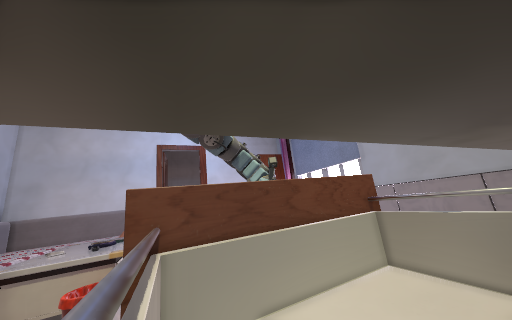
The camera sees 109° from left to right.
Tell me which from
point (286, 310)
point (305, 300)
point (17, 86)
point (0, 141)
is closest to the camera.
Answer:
point (17, 86)

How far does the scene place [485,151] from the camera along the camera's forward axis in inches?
68.73

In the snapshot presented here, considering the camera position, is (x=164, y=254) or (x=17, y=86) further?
(x=164, y=254)

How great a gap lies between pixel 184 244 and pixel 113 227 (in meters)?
3.775

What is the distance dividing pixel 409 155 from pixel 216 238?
2.847 m

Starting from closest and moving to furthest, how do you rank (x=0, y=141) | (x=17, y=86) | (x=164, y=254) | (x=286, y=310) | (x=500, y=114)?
(x=17, y=86) < (x=500, y=114) < (x=164, y=254) < (x=286, y=310) < (x=0, y=141)

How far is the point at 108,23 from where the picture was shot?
1.9 centimetres

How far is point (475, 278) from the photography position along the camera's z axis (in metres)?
0.282

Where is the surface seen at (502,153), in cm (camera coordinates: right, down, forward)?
(223.5, -5.9, 165.6)

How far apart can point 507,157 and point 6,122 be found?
9.170 ft

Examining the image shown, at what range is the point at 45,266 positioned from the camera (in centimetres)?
129.2

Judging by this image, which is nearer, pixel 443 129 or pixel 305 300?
pixel 443 129

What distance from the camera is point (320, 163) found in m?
3.646

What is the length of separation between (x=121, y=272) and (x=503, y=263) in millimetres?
455

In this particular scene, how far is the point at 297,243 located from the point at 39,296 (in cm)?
205.3

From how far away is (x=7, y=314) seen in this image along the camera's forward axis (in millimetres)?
1220

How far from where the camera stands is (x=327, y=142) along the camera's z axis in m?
3.480

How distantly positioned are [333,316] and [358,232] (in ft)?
0.598

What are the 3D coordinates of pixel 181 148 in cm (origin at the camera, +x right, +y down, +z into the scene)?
(-166.0, -25.6, 407.0)

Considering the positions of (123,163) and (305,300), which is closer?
(305,300)

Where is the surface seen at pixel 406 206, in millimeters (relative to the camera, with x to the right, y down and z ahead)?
(1916, 592, 2325)

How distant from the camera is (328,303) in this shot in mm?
283

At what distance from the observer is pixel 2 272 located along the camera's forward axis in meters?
1.219
